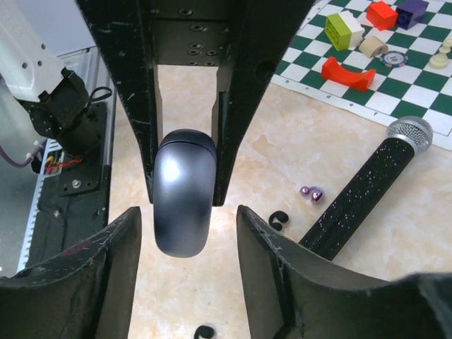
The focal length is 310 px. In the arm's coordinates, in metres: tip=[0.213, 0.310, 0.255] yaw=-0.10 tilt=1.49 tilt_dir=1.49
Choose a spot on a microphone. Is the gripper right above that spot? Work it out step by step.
Microphone: pixel (408, 135)
Spot straight below the gripper: (189, 213)
Gap right in the image ~ 0.230 m
Gap up in the image ~ 0.179 m
Image right, in the arm's axes = (cos(yaw), sin(yaw)) = (cos(-0.10), sin(-0.10)) = (0.995, -0.100)
Image up, in the arm's axes = (-sin(yaw), cos(yaw)) = (0.100, 0.995)
Move = gap right * image right + gap up * image up = 0.230 * (0.995, -0.100) + 0.179 * (0.100, 0.995) = (0.247, 0.155) m
Goal = tip + move = (0.213, 0.310) + (0.247, 0.155) = (0.460, 0.465) m
Distance to move = sqrt(0.247**2 + 0.155**2) = 0.292 m
Lined up (within 0.02 m)? 0.292 >= 0.02, so no
